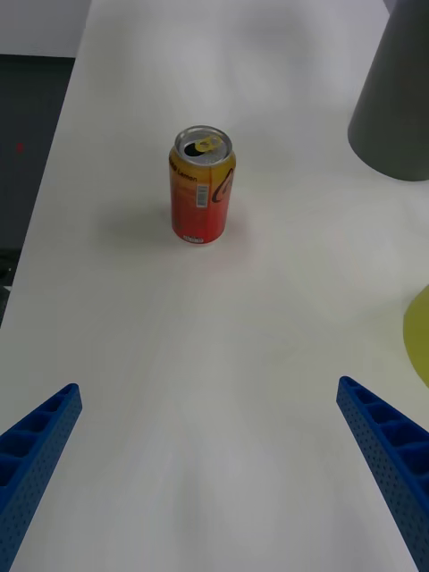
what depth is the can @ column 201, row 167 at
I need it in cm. It's about 31.8 cm away.
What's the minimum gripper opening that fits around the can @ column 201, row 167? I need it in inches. 2.4 in or so.
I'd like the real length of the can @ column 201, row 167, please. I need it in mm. Roughly 127 mm at its longest.
